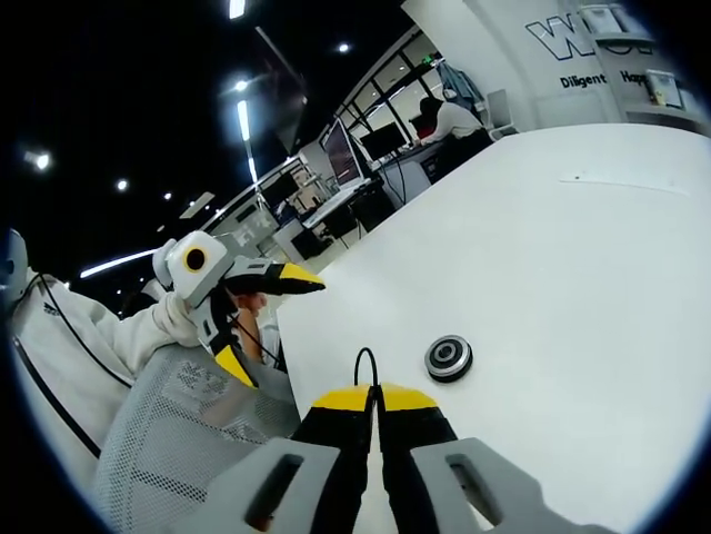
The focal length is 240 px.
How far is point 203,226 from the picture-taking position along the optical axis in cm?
453.5

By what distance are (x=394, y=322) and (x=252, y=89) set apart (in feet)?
10.931

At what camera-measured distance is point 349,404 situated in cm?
8.0

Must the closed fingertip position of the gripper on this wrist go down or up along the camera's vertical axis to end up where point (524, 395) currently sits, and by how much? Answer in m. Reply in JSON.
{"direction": "down", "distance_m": 0.030}

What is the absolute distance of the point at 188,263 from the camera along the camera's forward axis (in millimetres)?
195

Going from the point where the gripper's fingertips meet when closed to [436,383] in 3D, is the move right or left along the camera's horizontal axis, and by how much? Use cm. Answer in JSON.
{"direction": "right", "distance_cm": 5.9}

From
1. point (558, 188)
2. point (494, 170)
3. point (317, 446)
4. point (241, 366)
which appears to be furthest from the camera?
point (494, 170)

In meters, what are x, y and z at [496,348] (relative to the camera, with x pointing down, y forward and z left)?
(0.067, 0.180, -0.116)

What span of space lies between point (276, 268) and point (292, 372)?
0.177 meters

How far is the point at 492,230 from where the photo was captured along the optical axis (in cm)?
32.7

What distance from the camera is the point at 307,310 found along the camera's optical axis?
0.471 metres

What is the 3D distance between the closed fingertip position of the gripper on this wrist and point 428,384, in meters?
0.095

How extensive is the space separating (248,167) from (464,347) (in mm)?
5345

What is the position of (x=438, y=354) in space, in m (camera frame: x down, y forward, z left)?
(0.070, 0.192, -0.063)

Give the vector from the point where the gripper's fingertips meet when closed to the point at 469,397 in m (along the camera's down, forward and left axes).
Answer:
(0.039, 0.034, -0.080)

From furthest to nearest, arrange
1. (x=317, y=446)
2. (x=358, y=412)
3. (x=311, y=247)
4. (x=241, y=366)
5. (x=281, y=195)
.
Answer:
(x=311, y=247), (x=281, y=195), (x=241, y=366), (x=358, y=412), (x=317, y=446)

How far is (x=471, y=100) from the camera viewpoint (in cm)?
163.7

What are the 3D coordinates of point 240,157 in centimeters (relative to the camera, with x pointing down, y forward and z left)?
(-224.8, 368.4, 242.6)

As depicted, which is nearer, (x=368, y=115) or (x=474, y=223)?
(x=474, y=223)

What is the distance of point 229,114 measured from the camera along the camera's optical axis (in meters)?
2.311

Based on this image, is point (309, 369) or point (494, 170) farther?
point (494, 170)

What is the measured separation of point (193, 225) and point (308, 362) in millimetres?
5917

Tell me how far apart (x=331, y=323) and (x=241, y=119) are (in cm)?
319.9

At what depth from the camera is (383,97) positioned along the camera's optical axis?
334.3 cm

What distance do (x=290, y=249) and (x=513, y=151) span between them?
12.077ft

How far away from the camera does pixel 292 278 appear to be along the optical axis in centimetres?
22.6
